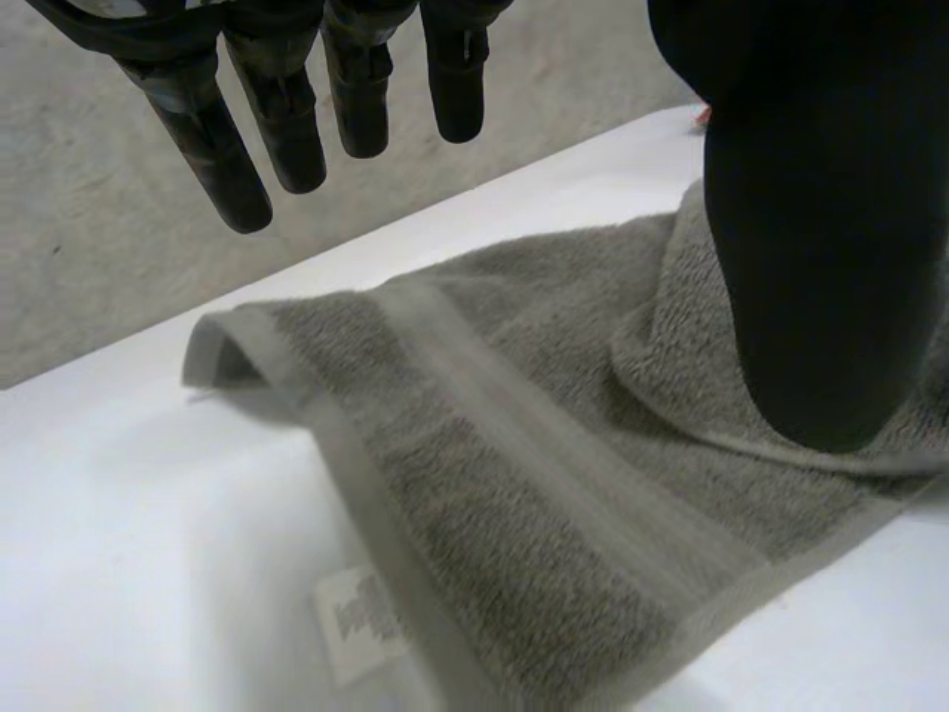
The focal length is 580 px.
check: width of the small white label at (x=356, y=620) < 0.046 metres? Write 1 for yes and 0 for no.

1

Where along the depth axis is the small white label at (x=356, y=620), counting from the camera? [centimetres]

20.9 centimetres

